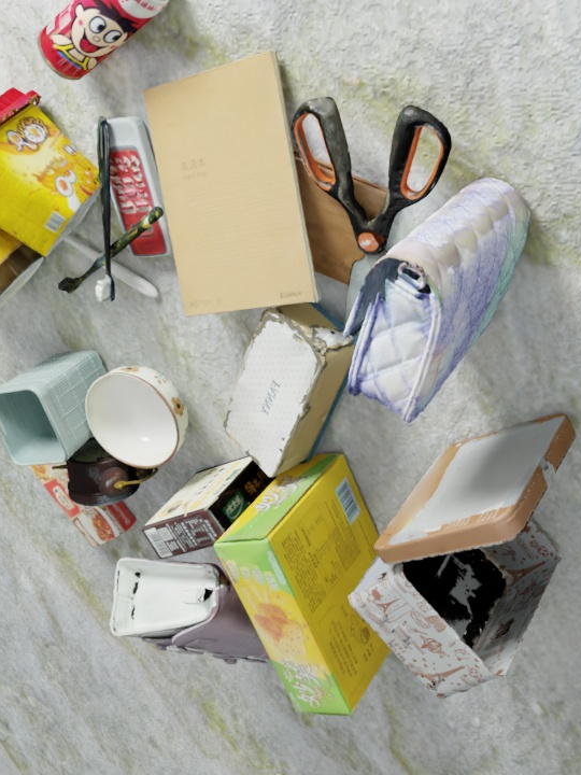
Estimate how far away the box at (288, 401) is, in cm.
94.3
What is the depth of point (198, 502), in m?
1.006
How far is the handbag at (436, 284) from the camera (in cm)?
74.9
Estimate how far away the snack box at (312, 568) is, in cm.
98.4
